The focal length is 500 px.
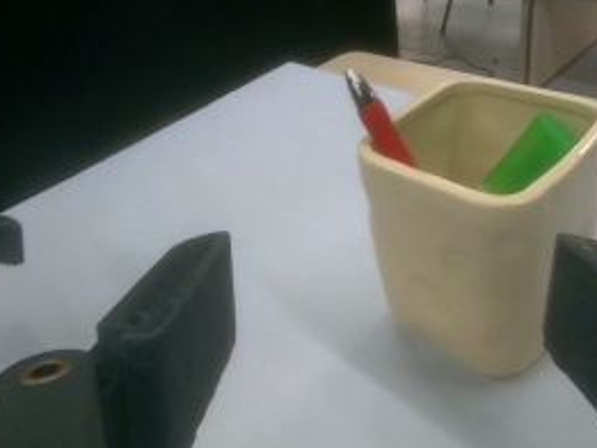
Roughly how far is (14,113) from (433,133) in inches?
22.81

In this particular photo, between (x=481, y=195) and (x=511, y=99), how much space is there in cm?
8.2

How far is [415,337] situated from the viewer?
0.858 ft

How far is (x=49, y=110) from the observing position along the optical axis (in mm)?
666

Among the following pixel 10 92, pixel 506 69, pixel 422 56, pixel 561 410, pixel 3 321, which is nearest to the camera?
pixel 561 410

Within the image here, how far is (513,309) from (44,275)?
332 millimetres

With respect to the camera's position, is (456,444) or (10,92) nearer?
(456,444)

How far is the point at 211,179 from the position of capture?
43.8 cm

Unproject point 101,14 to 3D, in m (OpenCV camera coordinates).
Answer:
(-0.257, -0.276, 0.684)

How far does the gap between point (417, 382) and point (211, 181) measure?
10.31 inches

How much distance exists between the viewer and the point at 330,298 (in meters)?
0.30

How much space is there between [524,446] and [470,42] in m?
2.36

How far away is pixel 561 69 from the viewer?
6.116 ft

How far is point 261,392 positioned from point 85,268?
0.619ft

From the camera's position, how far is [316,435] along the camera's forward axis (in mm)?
233

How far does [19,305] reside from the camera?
1.188 ft

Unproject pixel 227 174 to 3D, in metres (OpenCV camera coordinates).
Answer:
(-0.060, -0.042, 0.439)

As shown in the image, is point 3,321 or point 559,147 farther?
point 3,321

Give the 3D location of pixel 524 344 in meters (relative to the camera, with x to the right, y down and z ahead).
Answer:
(0.101, 0.053, 0.211)

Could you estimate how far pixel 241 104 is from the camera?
54.5cm

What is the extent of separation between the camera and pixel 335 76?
550mm

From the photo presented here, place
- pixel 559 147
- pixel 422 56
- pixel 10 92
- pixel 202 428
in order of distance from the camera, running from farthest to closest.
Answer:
pixel 422 56 > pixel 10 92 > pixel 202 428 > pixel 559 147

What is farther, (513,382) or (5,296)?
(5,296)
